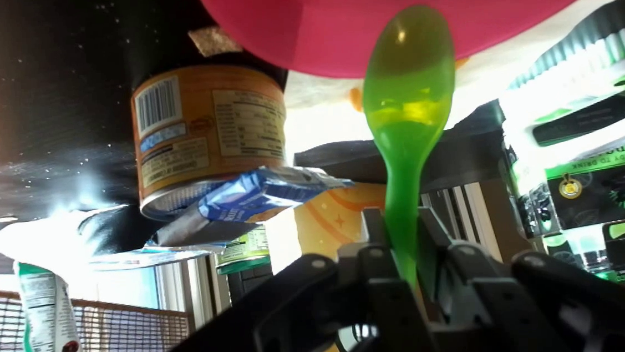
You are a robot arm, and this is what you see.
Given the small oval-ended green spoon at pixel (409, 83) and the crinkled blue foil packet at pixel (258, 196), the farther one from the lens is the crinkled blue foil packet.
